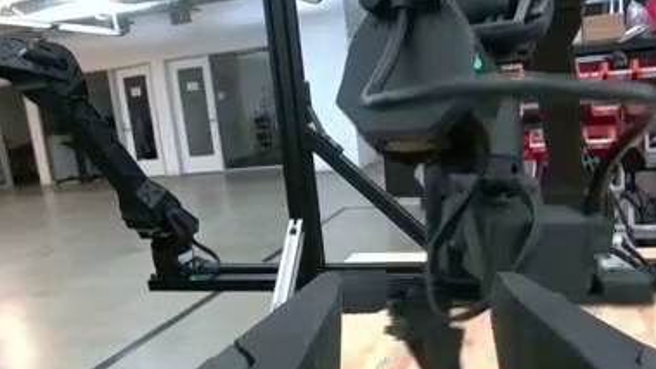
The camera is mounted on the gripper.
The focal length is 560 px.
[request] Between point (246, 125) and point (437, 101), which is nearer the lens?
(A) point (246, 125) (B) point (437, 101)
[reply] B
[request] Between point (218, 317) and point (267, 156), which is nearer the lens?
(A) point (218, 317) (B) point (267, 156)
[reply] A
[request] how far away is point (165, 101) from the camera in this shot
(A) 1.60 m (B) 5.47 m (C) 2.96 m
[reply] B
